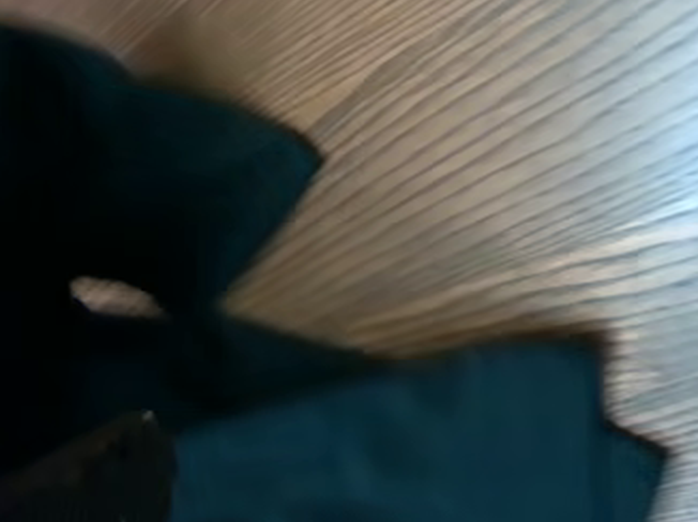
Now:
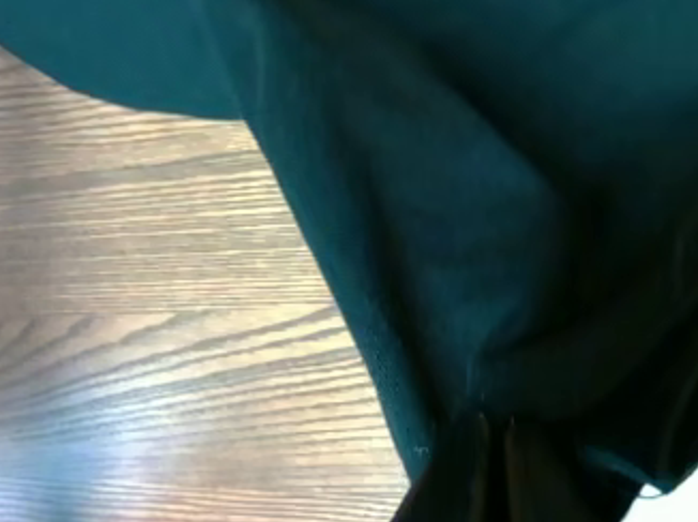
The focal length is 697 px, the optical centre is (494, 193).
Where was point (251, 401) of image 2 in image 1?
out of view
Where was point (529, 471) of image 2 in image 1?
on the gripper
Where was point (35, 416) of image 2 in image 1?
out of view
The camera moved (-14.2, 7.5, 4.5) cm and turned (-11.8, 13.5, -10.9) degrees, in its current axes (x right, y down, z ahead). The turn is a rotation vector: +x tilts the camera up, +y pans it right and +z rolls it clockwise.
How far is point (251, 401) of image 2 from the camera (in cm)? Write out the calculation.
Same point in image 1: out of view, so can't triangulate
Depth: about 41.5 cm
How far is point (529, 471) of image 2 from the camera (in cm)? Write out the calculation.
Same point in image 1: it moves with the camera, so can't triangulate
Depth: about 7.3 cm
